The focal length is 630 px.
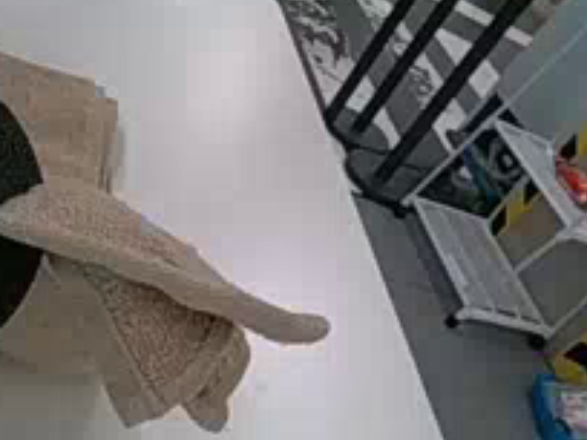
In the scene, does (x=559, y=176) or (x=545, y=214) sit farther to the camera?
(x=545, y=214)

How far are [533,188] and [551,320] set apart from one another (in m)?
0.51

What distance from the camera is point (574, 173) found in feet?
6.61

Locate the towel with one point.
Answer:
(159, 280)

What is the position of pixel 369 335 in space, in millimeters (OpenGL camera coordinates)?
(53, -81, -443)

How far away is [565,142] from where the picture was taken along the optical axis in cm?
235.0

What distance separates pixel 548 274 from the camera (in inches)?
88.18

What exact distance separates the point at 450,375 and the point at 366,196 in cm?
75.5

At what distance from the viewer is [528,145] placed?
83.48 inches

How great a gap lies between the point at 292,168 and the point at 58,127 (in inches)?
8.28

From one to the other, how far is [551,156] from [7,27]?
2009 mm

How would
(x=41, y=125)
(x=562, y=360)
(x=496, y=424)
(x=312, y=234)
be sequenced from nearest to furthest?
(x=41, y=125) → (x=312, y=234) → (x=496, y=424) → (x=562, y=360)

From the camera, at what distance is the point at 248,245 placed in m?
0.45

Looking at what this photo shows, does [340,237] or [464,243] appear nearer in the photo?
[340,237]

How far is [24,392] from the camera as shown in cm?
28.4

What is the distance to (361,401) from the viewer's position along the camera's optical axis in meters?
0.39

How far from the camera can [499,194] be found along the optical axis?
2.57m

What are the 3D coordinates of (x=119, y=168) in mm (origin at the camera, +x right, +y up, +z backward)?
(-122, 36, -431)
